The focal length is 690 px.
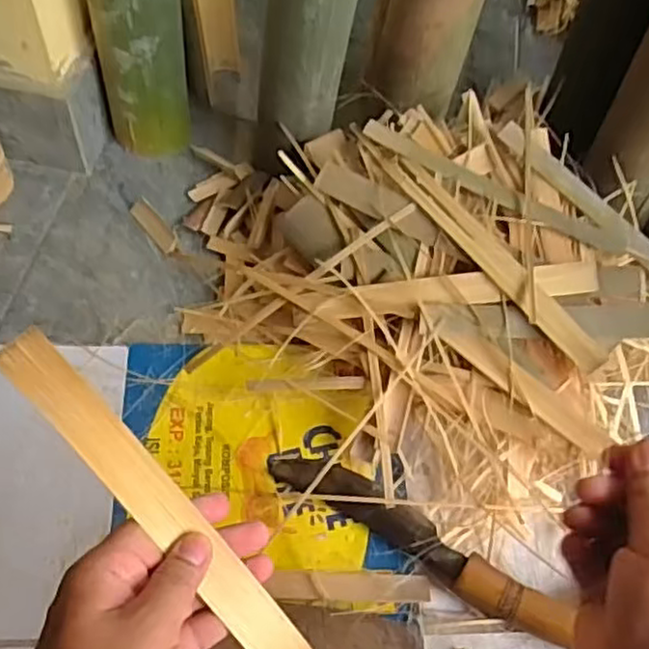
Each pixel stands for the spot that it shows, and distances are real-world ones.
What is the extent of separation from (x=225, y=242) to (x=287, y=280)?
122 millimetres

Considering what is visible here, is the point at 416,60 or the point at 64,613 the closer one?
the point at 64,613

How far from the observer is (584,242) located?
693 mm

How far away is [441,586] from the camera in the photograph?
549 mm

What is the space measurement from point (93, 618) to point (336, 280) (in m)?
0.419

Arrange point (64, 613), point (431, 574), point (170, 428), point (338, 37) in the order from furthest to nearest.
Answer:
point (338, 37), point (170, 428), point (431, 574), point (64, 613)

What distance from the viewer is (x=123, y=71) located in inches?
29.60

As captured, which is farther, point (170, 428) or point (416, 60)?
point (416, 60)

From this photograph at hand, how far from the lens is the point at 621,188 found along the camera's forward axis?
2.429 feet

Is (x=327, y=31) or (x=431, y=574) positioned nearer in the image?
(x=431, y=574)

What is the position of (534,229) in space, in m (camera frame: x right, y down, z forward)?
(0.201, -0.089, 0.678)

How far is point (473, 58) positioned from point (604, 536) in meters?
0.779

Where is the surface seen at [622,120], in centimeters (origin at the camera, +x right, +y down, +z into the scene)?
(30.8, -20.9, 75.0)

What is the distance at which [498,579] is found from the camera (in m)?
0.540

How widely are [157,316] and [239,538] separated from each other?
1.263 ft

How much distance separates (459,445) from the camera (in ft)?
2.000

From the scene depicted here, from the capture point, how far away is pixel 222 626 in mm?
347

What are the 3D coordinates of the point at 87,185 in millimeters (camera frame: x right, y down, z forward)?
(-270, -155, 798)

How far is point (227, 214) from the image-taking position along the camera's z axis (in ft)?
2.522

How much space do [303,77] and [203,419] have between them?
0.349 m

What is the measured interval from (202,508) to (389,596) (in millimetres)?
253

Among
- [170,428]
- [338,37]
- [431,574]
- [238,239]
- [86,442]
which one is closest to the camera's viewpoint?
[86,442]

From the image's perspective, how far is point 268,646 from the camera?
1.164ft
